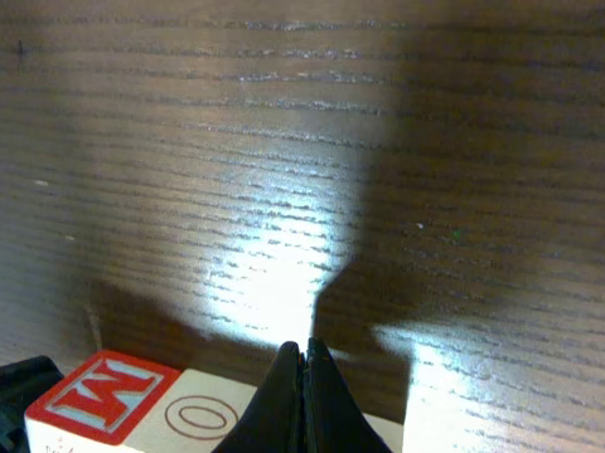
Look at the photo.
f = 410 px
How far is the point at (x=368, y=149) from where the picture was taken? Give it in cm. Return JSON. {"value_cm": 8.6}
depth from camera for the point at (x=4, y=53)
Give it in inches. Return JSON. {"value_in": 4.1}
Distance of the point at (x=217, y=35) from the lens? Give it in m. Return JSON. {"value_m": 0.088}
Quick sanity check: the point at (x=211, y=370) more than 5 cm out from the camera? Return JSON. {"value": true}
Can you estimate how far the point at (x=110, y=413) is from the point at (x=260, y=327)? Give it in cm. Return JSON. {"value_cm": 4.4}
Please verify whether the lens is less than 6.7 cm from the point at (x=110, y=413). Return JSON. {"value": false}
